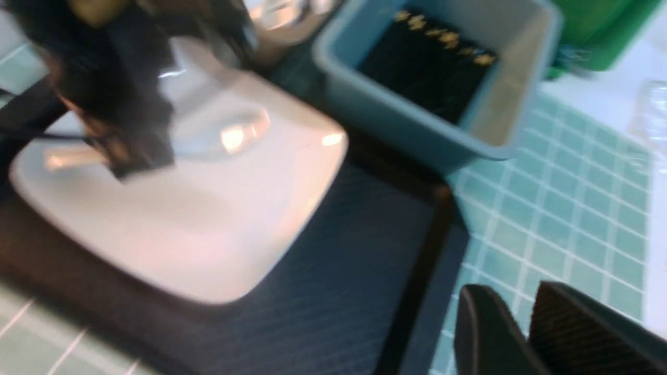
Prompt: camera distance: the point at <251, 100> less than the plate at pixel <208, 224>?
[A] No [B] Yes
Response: [A] No

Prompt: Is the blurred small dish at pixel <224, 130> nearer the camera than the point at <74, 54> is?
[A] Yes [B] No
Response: [B] No

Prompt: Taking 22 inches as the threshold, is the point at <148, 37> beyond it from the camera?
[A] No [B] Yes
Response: [A] No

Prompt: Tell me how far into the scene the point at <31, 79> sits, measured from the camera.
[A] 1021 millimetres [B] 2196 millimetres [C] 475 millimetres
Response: [C] 475 millimetres

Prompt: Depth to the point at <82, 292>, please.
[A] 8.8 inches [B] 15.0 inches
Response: [B] 15.0 inches

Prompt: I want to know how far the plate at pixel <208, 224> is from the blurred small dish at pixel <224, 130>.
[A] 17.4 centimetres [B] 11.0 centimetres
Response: [B] 11.0 centimetres

